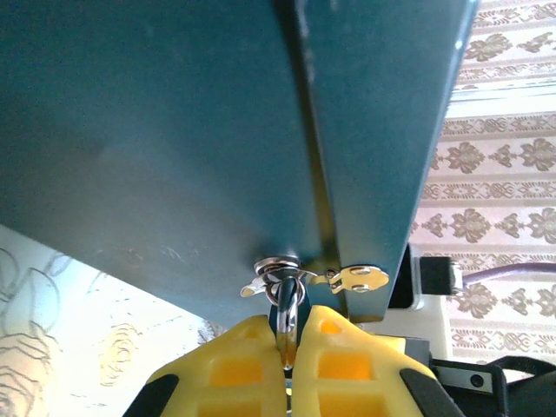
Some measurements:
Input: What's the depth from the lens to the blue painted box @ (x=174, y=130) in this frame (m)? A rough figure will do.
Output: 0.05 metres
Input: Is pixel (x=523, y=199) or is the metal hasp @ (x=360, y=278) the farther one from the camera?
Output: pixel (x=523, y=199)
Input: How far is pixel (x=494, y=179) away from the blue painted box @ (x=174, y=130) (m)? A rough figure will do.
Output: 0.76 metres
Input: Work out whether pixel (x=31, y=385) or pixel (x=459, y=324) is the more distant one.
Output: pixel (x=459, y=324)
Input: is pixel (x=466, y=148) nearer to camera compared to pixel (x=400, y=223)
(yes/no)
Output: no
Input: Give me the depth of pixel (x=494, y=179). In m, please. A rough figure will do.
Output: 0.67 metres
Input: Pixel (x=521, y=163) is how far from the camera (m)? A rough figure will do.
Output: 0.66 metres
